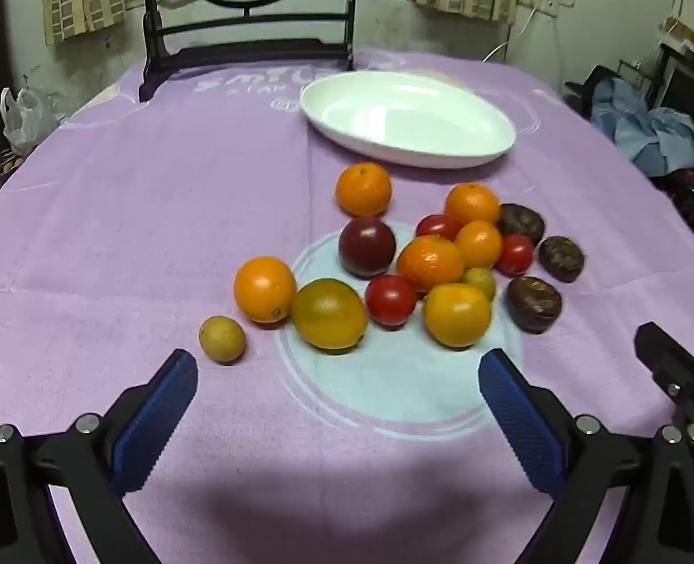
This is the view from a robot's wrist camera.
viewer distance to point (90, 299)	0.198 meters
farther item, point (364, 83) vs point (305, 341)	point (364, 83)
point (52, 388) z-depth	0.153 meters
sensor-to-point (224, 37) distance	0.900 meters
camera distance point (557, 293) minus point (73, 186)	-0.062 meters
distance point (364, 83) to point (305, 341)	0.386 meters
